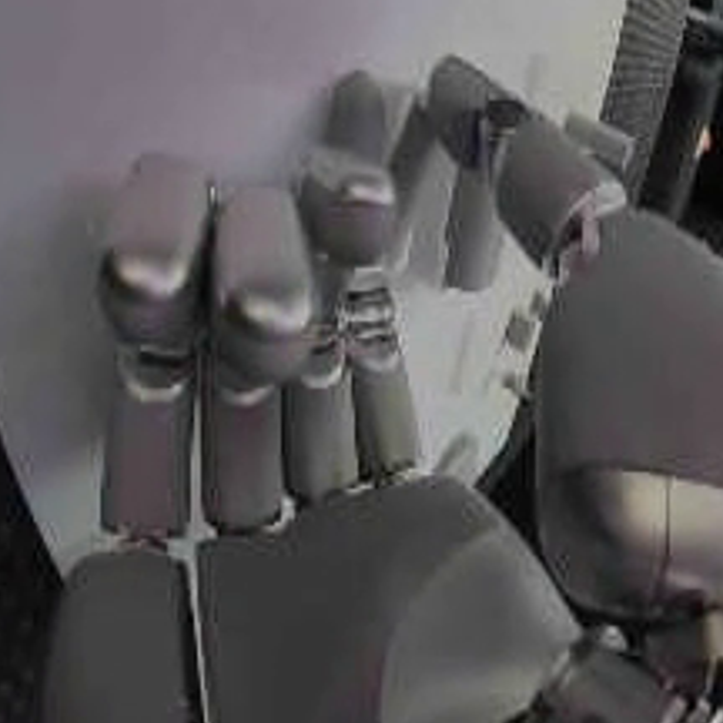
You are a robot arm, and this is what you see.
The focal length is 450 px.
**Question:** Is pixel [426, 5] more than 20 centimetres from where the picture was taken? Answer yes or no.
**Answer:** No.

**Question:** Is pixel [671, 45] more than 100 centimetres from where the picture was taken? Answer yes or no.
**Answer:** No.

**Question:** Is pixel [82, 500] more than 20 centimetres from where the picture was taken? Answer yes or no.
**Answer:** No.

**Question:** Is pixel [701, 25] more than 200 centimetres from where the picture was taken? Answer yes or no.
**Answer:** No.

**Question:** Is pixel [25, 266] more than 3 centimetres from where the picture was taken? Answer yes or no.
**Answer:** Yes.

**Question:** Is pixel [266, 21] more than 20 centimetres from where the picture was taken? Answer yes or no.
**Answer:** No.

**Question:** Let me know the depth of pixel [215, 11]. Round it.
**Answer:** About 8 centimetres from the camera.

